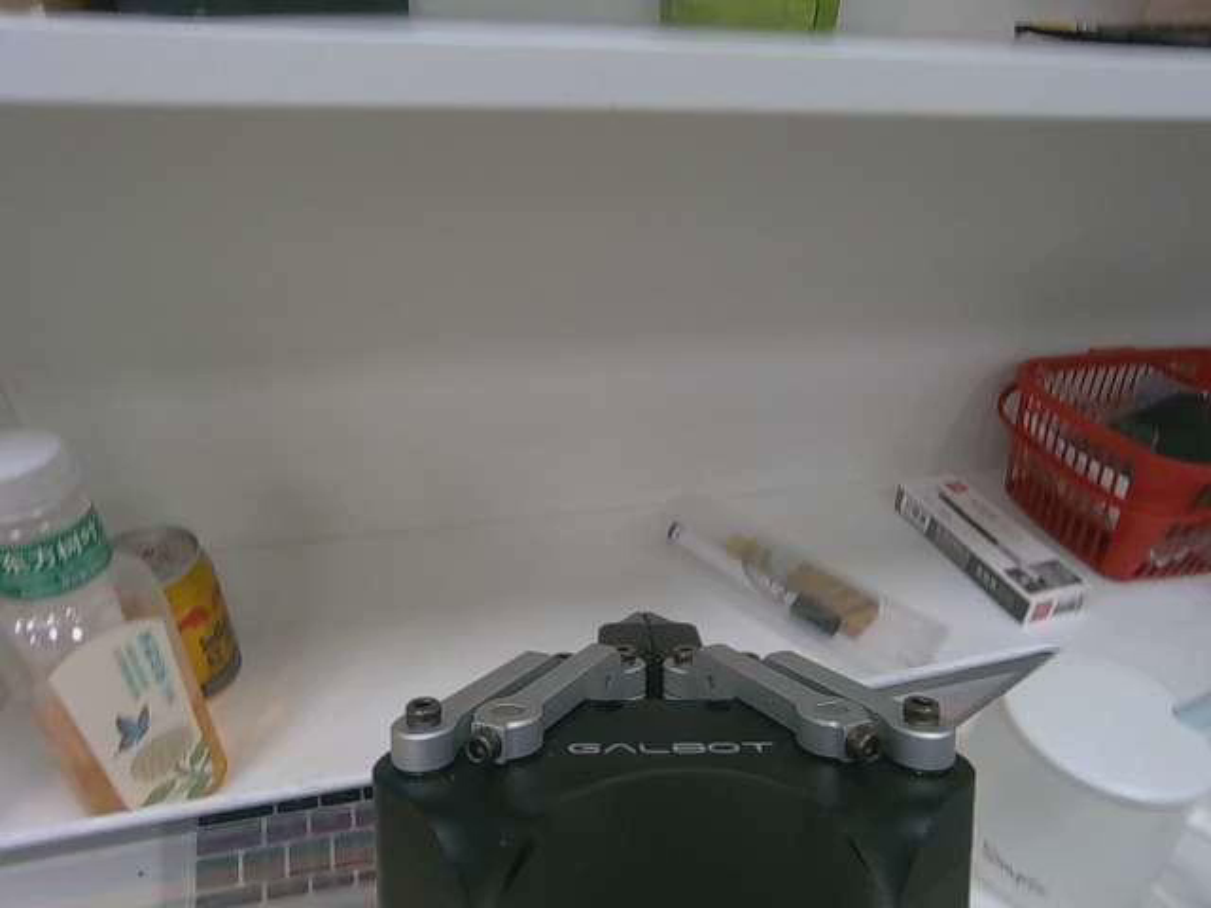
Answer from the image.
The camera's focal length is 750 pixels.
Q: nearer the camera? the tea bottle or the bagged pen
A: The tea bottle.
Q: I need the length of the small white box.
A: About 0.146 metres.
